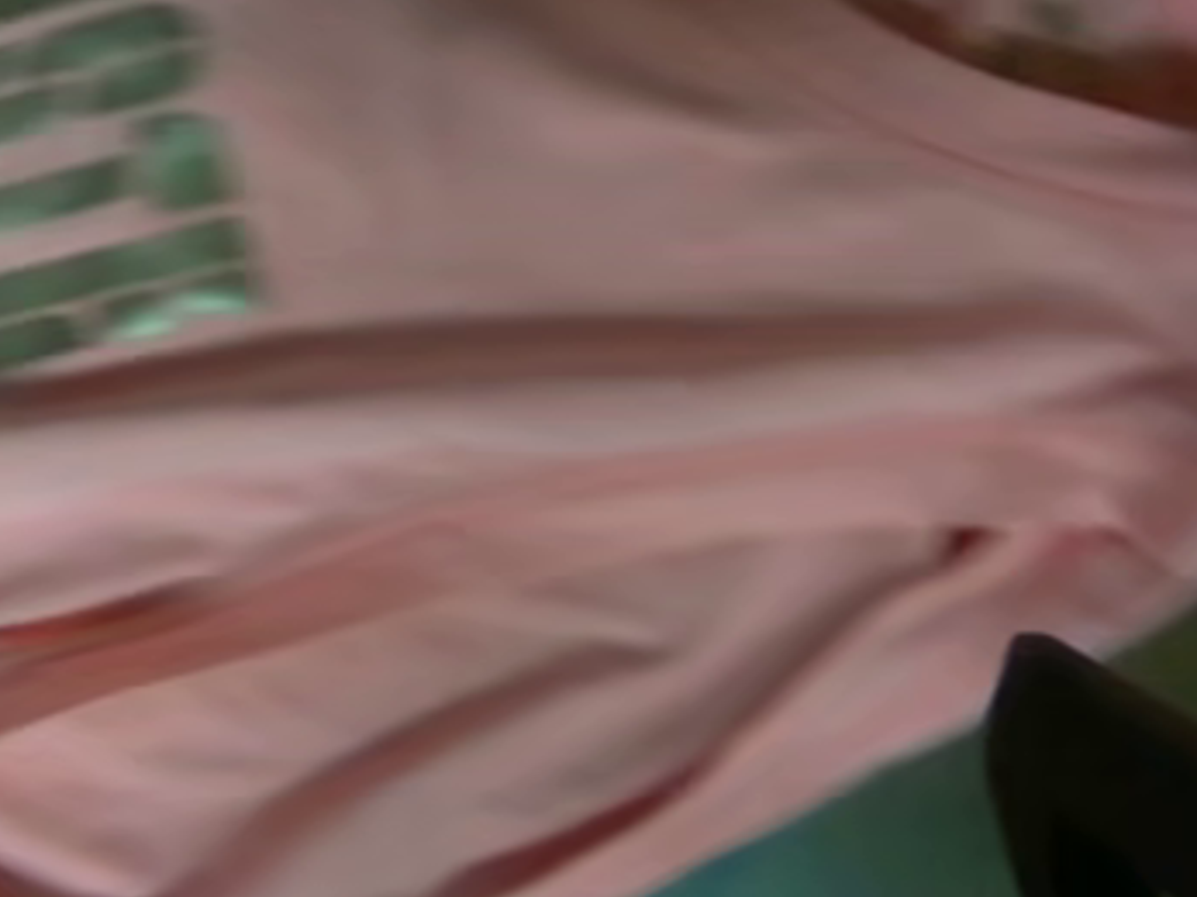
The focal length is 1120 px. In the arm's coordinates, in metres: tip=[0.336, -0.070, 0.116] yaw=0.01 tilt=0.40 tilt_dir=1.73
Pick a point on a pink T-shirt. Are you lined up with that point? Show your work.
Pink T-shirt: at (539, 350)
Spot straight below the gripper: (499, 470)
Gap right in the picture ≈ 0.008 m
Gap up in the picture ≈ 0.024 m
Picture right, in the arm's axes = (cos(yaw), sin(yaw)) = (cos(0.01), sin(0.01)) = (1.000, 0.010)
Picture up, in the arm's axes = (-sin(yaw), cos(yaw)) = (-0.010, 1.000)
Move = gap right × picture right + gap up × picture up = 0.008 × (1.000, 0.010) + 0.024 × (-0.010, 1.000) = (0.008, 0.024) m
Goal = tip + move = (0.336, -0.070) + (0.008, 0.024) = (0.344, -0.046) m
Distance to move = √(0.008² + 0.024²) = 0.025 m
Lined up (within 0.02 m)? 0.025 ≥ 0.02, so no
